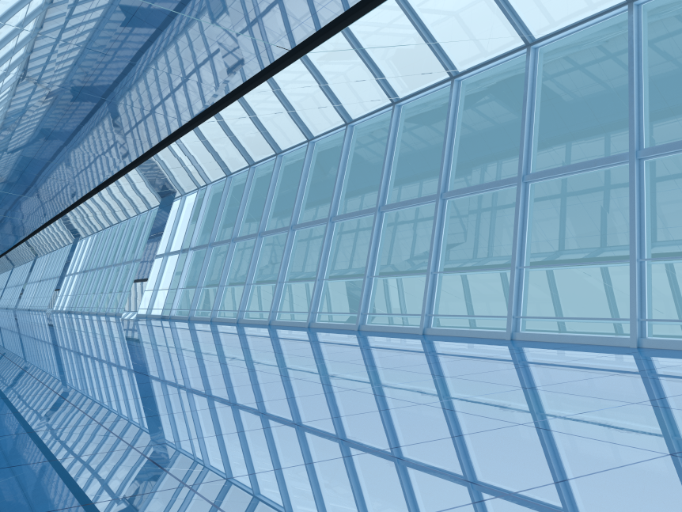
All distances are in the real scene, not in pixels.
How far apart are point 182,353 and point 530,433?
22.8 ft

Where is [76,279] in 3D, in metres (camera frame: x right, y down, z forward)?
(-15.49, 1.33, 40.96)

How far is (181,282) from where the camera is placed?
24125 mm

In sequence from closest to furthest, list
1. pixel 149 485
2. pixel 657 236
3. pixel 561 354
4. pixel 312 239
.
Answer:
1. pixel 149 485
2. pixel 561 354
3. pixel 312 239
4. pixel 657 236

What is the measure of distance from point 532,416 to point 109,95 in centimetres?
822

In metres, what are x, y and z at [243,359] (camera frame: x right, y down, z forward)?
(-1.21, 1.21, 9.02)

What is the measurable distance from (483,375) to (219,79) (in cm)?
514

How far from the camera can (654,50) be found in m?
56.2

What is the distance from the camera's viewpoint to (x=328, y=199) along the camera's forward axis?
135 feet

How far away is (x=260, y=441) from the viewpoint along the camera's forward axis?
168 inches

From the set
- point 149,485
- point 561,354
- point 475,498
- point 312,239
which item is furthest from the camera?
point 312,239

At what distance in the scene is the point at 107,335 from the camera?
52.0ft

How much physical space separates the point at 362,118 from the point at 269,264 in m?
23.6

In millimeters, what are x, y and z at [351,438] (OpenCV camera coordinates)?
(54, 972, 4282)

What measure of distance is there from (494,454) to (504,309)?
1823 inches

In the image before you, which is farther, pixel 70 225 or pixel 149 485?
pixel 70 225

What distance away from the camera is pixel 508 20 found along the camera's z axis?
28.4 ft

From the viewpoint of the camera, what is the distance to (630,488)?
313 cm

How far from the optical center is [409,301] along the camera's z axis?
143 feet

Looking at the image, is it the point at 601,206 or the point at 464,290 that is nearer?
the point at 464,290

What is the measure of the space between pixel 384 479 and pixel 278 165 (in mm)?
16608

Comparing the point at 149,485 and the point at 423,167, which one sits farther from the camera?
the point at 423,167

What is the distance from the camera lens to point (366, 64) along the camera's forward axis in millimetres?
9497
